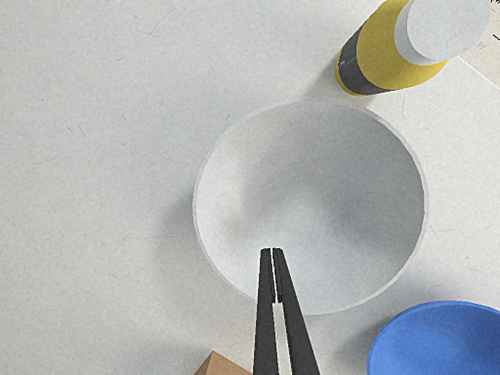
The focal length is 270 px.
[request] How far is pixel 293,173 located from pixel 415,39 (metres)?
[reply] 0.140
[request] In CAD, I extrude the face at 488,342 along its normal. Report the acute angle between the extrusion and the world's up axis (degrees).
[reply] 36
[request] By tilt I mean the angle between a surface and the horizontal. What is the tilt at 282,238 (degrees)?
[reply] 8
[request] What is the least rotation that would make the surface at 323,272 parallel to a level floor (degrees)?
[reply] 47
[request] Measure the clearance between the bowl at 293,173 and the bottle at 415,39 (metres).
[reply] 0.011
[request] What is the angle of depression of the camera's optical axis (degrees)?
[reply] 73
